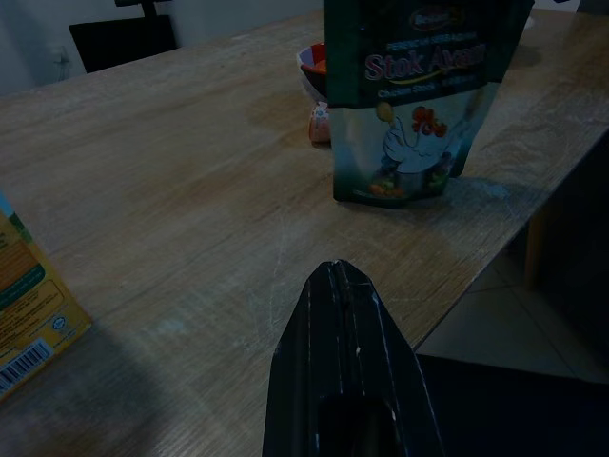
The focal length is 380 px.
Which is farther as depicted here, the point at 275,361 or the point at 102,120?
the point at 102,120

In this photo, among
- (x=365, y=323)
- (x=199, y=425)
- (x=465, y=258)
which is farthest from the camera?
(x=465, y=258)

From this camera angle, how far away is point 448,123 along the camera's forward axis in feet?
0.930

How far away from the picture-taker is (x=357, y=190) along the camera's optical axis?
31.8cm

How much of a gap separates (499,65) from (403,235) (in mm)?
136

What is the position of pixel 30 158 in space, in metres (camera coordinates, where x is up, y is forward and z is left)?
(0.078, 0.423, 0.311)

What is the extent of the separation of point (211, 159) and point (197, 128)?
0.084 m

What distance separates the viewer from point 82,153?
0.424 meters

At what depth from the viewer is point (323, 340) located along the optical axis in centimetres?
7.3

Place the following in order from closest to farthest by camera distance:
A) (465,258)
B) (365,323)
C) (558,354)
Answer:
(365,323) < (465,258) < (558,354)

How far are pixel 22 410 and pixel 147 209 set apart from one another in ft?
0.573

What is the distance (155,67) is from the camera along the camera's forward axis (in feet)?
2.125

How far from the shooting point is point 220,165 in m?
0.385

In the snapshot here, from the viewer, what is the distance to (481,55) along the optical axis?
249 mm

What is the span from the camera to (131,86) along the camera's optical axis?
58.4cm

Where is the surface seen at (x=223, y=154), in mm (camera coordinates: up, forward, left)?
(78, 401, 87)

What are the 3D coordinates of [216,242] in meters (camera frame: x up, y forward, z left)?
(-0.012, 0.298, 0.069)

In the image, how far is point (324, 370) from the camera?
0.067m

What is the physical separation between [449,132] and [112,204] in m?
0.298

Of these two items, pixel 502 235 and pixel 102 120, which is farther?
pixel 102 120

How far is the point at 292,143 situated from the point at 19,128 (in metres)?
0.370

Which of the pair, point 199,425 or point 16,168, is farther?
point 16,168

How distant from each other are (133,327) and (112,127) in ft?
1.074
